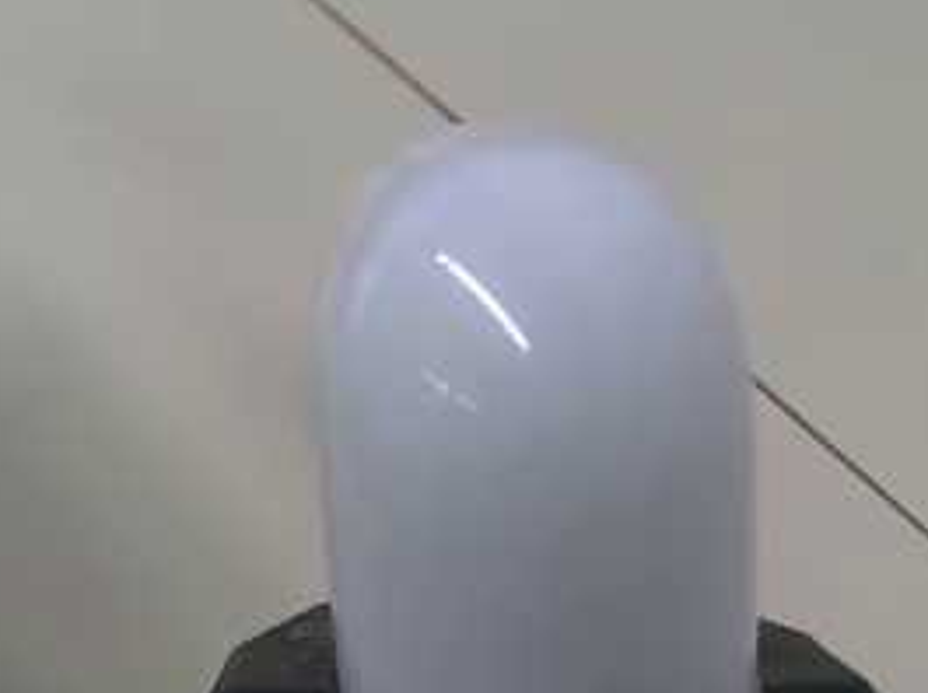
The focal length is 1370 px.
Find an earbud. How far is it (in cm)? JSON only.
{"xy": [537, 369], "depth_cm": 6.2}
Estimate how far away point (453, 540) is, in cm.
6.3
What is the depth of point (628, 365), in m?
0.062
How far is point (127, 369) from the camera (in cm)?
27.1
